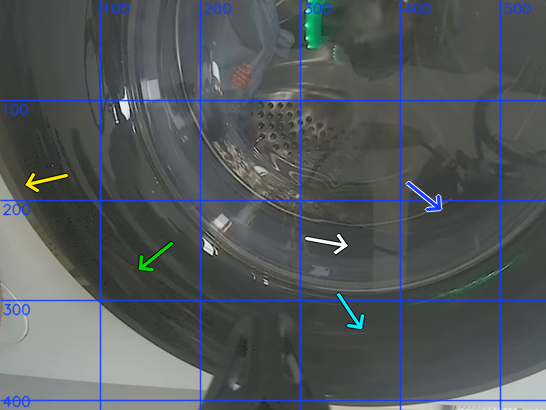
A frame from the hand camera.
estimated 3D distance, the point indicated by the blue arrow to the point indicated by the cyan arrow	105 mm
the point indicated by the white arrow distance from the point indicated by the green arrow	153 mm
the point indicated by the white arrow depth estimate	349 mm
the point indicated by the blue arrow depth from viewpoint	336 mm
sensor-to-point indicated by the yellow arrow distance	312 mm
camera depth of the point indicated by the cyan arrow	334 mm
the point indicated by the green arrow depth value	332 mm
